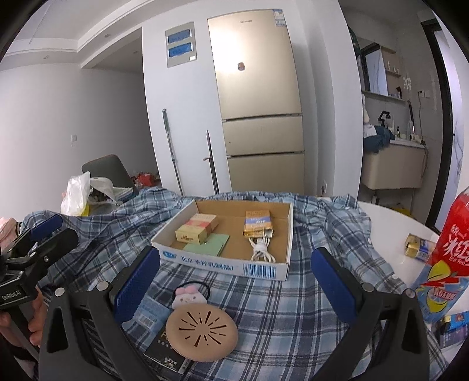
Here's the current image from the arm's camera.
Question: How far back from the lens is the blue tissue pack at (149,317) in centimeters? Say it as you would aloud.
Answer: Seventeen centimetres.

Question: The shallow cardboard box at (223,265) is how far from the camera in centimeters? Say it as you would aloud.
Answer: Twenty-six centimetres.

Question: Find which of pixel (285,315) and the round tan disc at (202,334) lies farther from the camera.
Answer: Pixel (285,315).

Question: I want the one farther from the camera, pixel (238,101) or the blue plaid shirt at (278,307).
Answer: Pixel (238,101).

Question: please estimate depth for pixel (369,155)
[centimeters] Say it as you would aloud.
Answer: One hundred seven centimetres.

